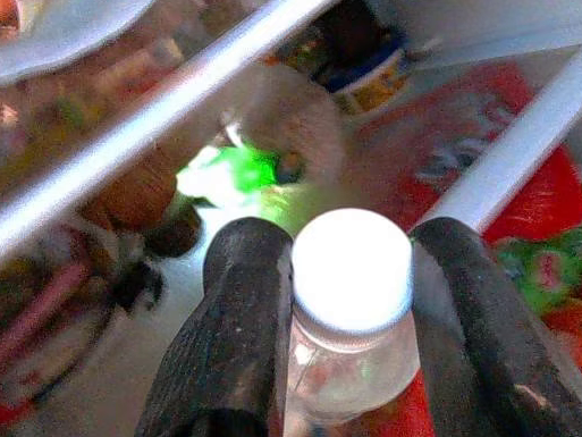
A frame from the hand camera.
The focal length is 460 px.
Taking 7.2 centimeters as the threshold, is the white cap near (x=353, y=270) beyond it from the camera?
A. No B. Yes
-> B
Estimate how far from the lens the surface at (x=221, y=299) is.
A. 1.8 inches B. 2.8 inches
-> B
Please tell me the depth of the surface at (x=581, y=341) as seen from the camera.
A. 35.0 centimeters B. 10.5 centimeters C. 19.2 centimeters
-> A
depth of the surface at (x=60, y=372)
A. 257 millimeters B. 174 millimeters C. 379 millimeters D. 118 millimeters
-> C
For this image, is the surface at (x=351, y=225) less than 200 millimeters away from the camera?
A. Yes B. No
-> A
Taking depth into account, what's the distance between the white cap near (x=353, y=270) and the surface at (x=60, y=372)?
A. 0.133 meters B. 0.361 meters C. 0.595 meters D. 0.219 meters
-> B
